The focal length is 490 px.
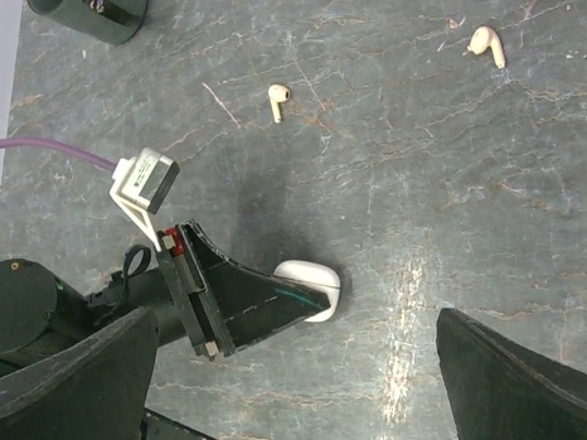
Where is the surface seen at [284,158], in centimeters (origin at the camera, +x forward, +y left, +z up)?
(43.4, 0.8, 5.3)

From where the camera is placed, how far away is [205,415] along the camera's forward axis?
0.454 meters

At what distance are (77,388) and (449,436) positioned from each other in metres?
0.312

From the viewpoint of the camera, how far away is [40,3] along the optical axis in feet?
1.683

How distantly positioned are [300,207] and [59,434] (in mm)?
340

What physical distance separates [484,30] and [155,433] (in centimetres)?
46.0

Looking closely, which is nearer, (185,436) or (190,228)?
(190,228)

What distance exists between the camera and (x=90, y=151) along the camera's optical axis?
576 millimetres

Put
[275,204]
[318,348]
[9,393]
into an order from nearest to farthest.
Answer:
[9,393]
[318,348]
[275,204]

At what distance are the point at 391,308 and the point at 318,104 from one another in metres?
0.180

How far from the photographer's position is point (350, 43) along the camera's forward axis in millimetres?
410

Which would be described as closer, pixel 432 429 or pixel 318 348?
pixel 432 429

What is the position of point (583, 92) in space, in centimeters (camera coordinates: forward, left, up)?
(31.7, -18.8, 8.2)

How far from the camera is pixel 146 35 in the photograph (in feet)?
1.777

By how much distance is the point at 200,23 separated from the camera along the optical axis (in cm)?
50.1

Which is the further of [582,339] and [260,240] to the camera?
[260,240]

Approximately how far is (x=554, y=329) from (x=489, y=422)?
244 mm

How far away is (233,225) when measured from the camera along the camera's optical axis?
45.7 cm

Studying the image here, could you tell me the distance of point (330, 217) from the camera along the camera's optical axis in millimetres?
405

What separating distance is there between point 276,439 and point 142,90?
14.93 inches

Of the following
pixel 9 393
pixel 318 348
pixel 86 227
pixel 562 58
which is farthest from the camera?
pixel 86 227

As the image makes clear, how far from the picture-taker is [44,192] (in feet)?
2.023

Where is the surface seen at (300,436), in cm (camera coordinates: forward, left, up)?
(40.0, -0.6, -18.1)
